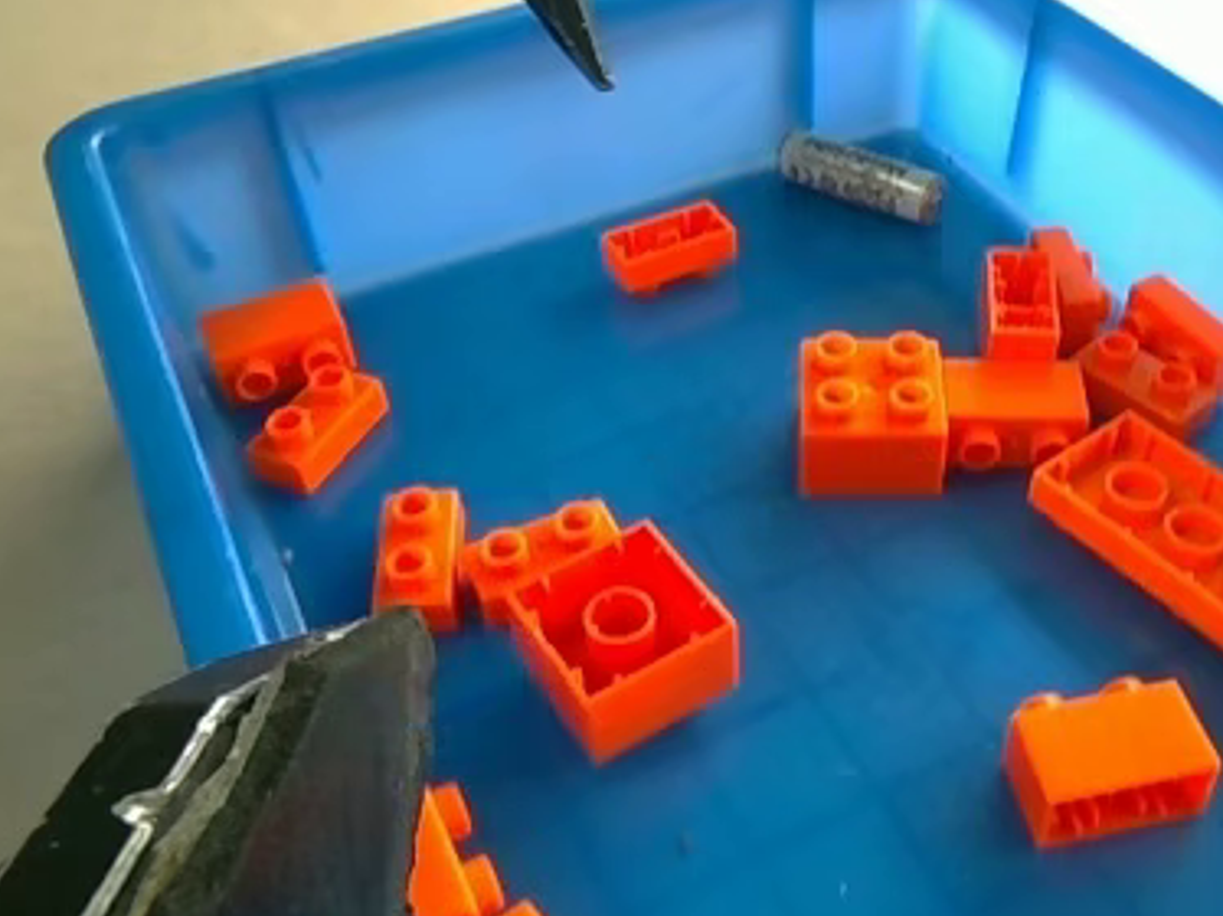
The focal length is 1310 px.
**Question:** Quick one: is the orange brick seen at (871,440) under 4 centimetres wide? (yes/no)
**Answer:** Yes.

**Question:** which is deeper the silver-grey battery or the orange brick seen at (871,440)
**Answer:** silver-grey battery

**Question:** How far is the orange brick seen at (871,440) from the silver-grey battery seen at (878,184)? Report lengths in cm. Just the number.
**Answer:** 9.7

